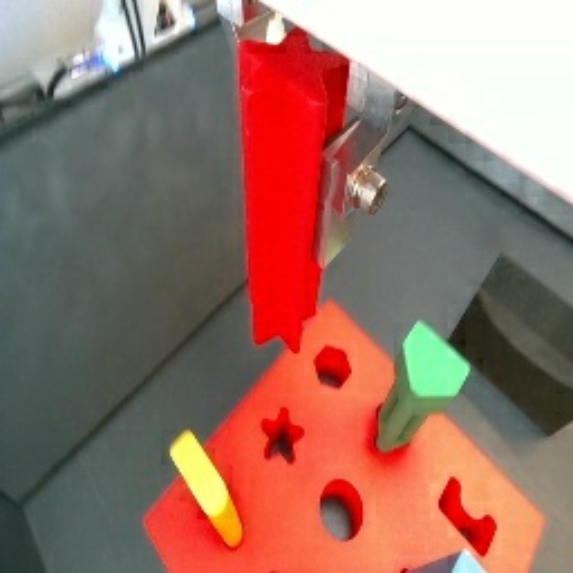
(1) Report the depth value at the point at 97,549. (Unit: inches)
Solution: About 12.2 inches from the camera.
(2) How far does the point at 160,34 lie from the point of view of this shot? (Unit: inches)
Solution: Depth: 20.2 inches.
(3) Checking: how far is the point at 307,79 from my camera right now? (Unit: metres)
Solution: About 0.107 metres from the camera.
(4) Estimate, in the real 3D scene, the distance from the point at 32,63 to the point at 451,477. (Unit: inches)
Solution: My estimate is 35.3 inches.
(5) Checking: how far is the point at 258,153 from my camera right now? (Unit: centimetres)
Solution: The camera is 11.9 centimetres from the point at 258,153.
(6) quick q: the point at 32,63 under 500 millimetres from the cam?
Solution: No.
